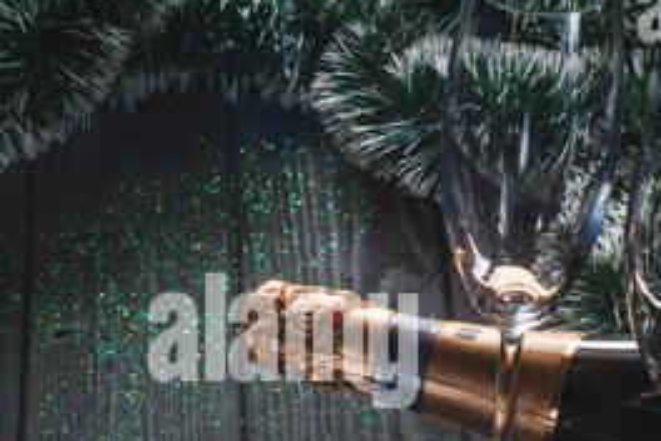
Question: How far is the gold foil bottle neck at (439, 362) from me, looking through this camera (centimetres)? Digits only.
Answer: 87.3

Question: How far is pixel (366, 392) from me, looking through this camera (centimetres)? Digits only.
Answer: 89.6

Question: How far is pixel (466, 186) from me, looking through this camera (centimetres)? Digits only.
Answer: 77.2

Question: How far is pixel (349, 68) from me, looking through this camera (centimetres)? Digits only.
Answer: 100.1

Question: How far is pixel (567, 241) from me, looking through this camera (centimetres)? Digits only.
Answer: 77.1

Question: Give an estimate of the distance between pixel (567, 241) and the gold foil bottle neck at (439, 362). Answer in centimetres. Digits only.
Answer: 11.5

